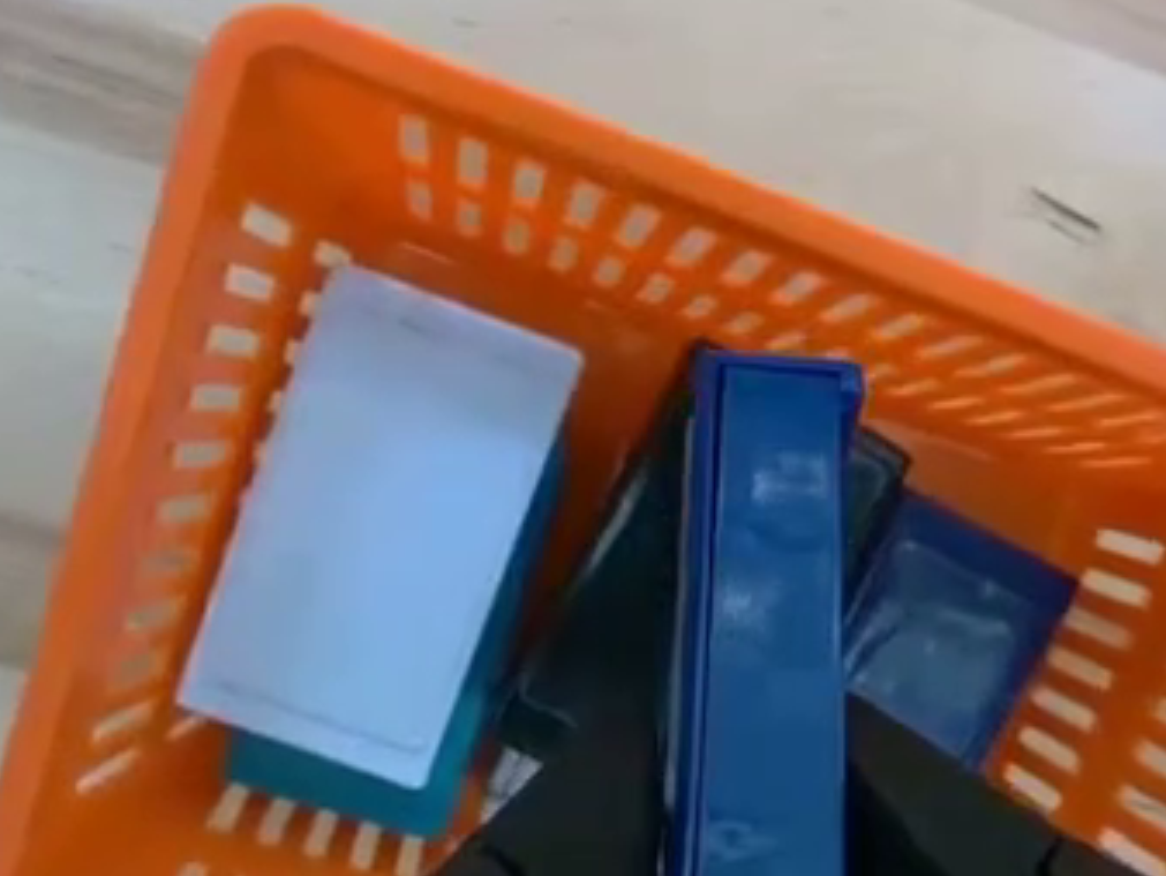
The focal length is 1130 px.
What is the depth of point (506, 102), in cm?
12.0
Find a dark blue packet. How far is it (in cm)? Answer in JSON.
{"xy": [970, 624], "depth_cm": 17.6}
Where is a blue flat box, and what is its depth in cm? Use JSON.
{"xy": [762, 676], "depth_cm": 9.2}
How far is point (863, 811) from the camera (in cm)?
8.5
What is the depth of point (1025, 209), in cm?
18.7
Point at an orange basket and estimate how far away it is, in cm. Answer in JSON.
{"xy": [98, 659], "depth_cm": 13.0}
